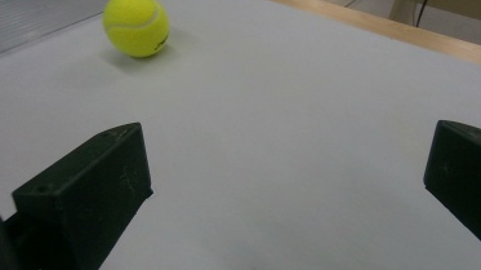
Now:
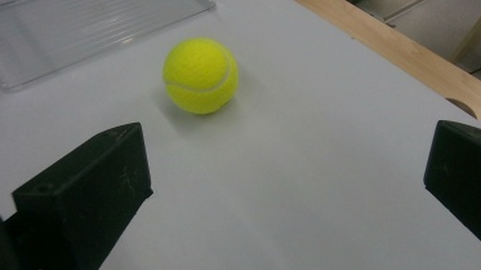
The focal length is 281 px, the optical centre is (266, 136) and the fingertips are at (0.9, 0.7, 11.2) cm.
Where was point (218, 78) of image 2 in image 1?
[149, 15]
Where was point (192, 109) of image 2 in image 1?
[133, 48]
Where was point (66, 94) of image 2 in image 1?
[19, 65]
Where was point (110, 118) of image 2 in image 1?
[63, 74]
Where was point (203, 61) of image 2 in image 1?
[134, 2]
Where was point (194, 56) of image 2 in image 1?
out of view
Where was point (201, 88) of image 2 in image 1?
[136, 24]
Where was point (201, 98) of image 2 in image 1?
[138, 33]
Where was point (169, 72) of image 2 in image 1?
[107, 17]
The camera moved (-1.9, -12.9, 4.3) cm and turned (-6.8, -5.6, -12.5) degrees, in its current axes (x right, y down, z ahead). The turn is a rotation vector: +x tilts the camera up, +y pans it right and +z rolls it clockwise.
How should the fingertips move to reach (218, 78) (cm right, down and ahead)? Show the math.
Match in image 1: (149, 15)
Lens distortion: small
Corrected for the turn = (149, 15) rotated by (6.8, 5.6, 12.5) degrees = (207, -43)
Disparity in y = -43 - 78 = -121 px
Pixels from centre = -43 - 136 = -179 px
Depth = (focal length × move down - pixels from centre × move ahead) / disparity = (281 × (-12.9) - (-179) × 4.3) / (-121) = (-3624.9 - (-769.7)) / (-121) = -2855.2 / (-121) = 23.6 cm
Right of the camera = (x - centre x) × depth / focal length = (218 - 266) × 23.6 / 281 = -4.0 cm
Down from the camera = (y - centre y) × depth / focal length = (78 - 136) × 23.6 / 281 = -4.9 cm
Offset = (right, down, depth) - fingertips = (-4.0, -4.9, 23.6) - (0.9, 0.7, 11.2) = (-4.9, -5.6, 12.4) cm
Would closing now pinch that exact spot? no
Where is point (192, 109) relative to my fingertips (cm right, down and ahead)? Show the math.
Match in image 1: (133, 48)
Lens distortion: small
Corrected for the turn = (133, 48) rotated by (6.8, 5.6, 12.5) degrees = (185, -11)
Disparity in y = -11 - 109 = -120 px
Pixels from centre = -11 - 136 = -147 px
Depth = (focal length × move down - pixels from centre × move ahead) / disparity = (281 × (-12.9) - (-147) × 4.3) / (-120) = (-3624.9 - (-632.1)) / (-120) = -2992.8 / (-120) = 24.9 cm
Right of the camera = (x - centre x) × depth / focal length = (192 - 266) × 24.9 / 281 = -6.6 cm
Down from the camera = (y - centre y) × depth / focal length = (109 - 136) × 24.9 / 281 = -2.4 cm
Offset = (right, down, depth) - fingertips = (-6.6, -2.4, 24.9) - (0.9, 0.7, 11.2) = (-7.5, -3.1, 13.7) cm
Would closing now pinch that exact spot? no
